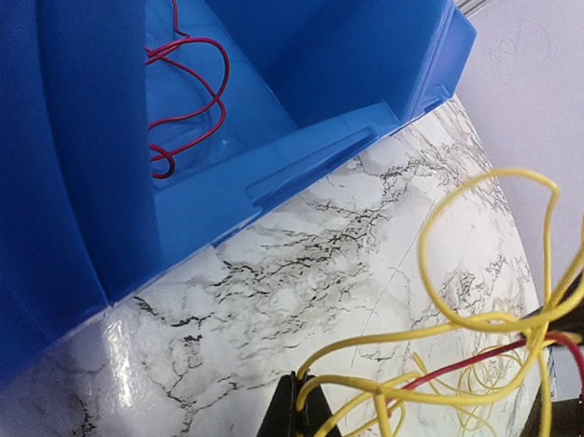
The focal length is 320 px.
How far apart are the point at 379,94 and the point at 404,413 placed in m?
0.17

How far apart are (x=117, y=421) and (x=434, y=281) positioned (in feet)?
0.70

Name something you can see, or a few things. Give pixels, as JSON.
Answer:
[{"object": "red cable", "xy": [191, 116]}]

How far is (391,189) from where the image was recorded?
22.4 centimetres

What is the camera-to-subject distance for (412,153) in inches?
10.76

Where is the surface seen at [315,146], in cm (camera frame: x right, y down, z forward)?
(0.7, -2.3, 9.7)

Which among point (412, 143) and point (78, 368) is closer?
point (78, 368)

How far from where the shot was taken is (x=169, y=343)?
9.9 centimetres

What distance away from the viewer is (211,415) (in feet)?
0.32

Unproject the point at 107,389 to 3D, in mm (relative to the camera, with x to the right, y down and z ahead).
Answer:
(-60, 55, 80)

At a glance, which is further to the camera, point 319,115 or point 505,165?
point 505,165

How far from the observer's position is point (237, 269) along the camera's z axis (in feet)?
0.42

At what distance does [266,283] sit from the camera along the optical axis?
0.13 metres

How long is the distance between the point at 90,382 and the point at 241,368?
0.186 feet

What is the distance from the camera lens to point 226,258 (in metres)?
0.13

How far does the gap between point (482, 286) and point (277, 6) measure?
0.30 meters

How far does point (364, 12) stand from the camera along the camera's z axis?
0.12 meters

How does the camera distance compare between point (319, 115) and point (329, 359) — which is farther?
point (319, 115)
